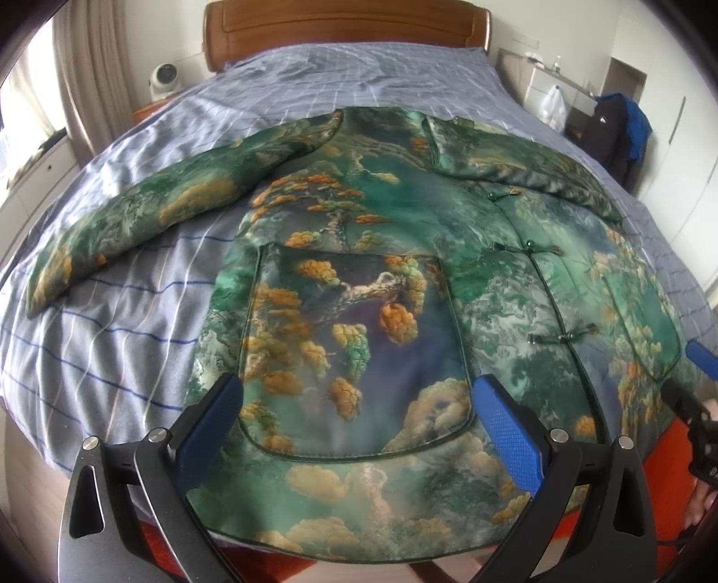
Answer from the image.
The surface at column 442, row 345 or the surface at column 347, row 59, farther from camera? The surface at column 347, row 59 sits farther back.
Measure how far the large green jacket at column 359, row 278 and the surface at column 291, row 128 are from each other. roughly 29.7 cm
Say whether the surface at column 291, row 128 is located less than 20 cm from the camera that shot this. No
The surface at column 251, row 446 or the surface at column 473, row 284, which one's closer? The nearer one is the surface at column 251, row 446.
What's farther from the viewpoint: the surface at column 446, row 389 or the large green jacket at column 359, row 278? The large green jacket at column 359, row 278.
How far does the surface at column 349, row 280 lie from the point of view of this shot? Looks like 18.7 cm.
